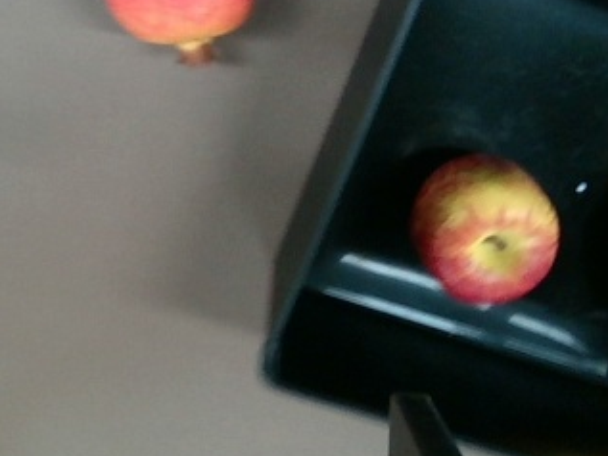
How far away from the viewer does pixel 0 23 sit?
38.6 cm

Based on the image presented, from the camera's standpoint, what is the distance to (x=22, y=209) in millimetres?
431

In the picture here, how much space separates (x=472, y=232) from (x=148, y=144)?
7.22 inches

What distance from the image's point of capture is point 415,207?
41.5cm

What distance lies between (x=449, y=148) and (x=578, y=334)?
15.2cm

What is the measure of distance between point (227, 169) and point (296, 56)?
0.252 ft

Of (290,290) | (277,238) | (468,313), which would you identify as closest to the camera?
(290,290)

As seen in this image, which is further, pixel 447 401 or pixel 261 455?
pixel 261 455

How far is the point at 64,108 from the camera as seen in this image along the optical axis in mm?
409

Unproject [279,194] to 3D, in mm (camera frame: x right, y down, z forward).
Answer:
(-15, -20, 440)

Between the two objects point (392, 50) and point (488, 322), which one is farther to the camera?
point (488, 322)

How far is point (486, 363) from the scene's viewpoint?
477 mm

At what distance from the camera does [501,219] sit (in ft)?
1.253

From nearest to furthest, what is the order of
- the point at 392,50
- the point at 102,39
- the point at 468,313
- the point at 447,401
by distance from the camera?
the point at 392,50 → the point at 102,39 → the point at 447,401 → the point at 468,313

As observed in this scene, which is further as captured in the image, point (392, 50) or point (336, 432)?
point (336, 432)

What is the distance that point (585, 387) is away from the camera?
497 mm

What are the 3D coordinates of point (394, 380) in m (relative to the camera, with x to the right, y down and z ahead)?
(0.047, 0.081, 0.420)

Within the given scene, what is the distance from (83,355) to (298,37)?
243mm

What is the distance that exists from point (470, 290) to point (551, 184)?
0.095 metres

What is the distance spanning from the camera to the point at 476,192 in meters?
0.382

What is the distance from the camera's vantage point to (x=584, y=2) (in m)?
0.407

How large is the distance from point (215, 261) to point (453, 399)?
0.155 meters

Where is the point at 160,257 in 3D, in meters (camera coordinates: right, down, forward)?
(-0.088, 0.018, 0.451)
